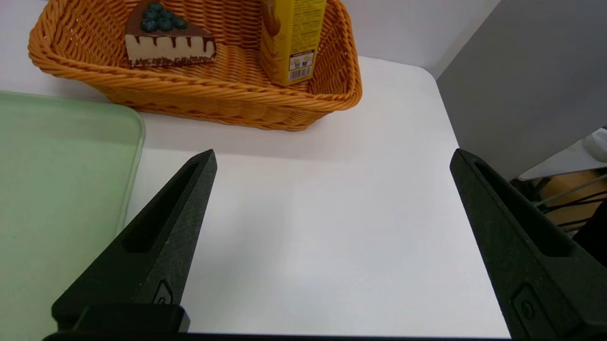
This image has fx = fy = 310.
Q1. The spot at column 320, row 70 vs the spot at column 212, row 242, which is nearer the lens?
A1. The spot at column 212, row 242

Q2. The spot at column 510, row 121 vs the spot at column 585, row 52, which is nearer the lens?
A2. The spot at column 585, row 52

Q3. The spot at column 579, row 271 vs the spot at column 278, row 198, which is nearer the lens?
A3. The spot at column 579, row 271

Q4. What depth would a depth sensor at the camera report for the spot at column 253, row 219? A rough figure will do.
A4. Approx. 310 millimeters

Q5. What is the distance between the spot at column 278, row 198 and the spot at column 320, row 70, measured point to point? A rough figure will do.
A5. Approx. 181 millimeters

